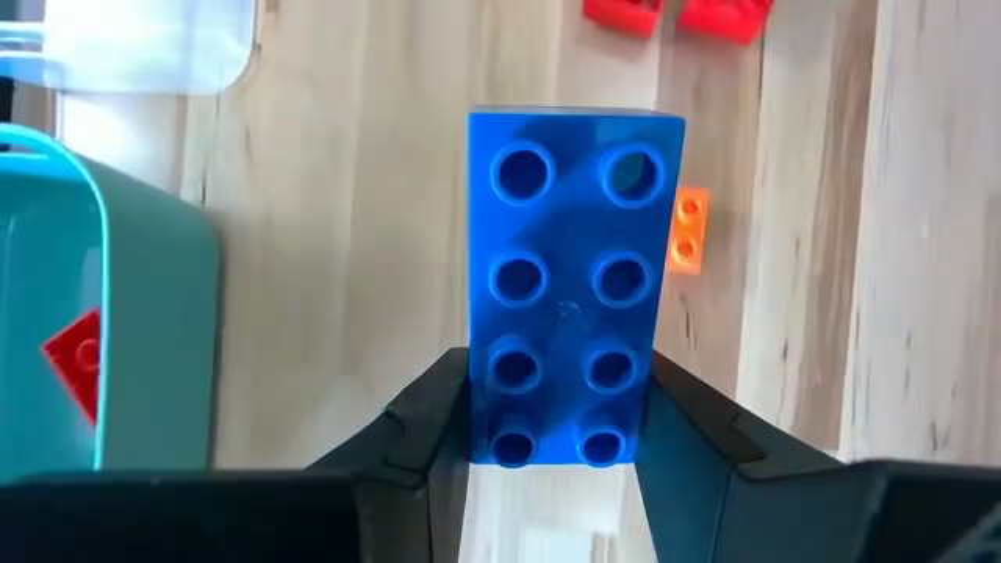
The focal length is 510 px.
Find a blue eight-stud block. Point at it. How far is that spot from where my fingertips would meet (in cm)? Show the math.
Where the fingertips would meet: pixel (550, 375), depth ≈ 11.0 cm
Blue eight-stud block: pixel (571, 166), depth ≈ 7.5 cm
Forward = object depth − fingertip depth = 7.5 − 11.0 = -3.5 cm
Right of the fingertips ≈ 0.0 cm
Down from the fingertips ≈ -3.7 cm
Total distance = √(forward² + right² + down²) = √((-3.5)² + 0.0² + (-3.7)²) = 5.1 cm
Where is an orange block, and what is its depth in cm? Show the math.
Position in the image: (685, 243)
Edges: (683, 272), (692, 188)
Size in the image = √((692 − 683)² + (272 − 188)²) = 84 px
Physical size ≈ 3.3 cm
Distance = focal length × physical size / size in the image = 510 × 3.3 / 84 = 20.0 cm
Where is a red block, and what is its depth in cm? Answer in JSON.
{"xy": [71, 351], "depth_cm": 22.3}
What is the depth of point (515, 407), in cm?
9.0
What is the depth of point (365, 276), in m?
0.234
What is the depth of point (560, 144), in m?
0.074
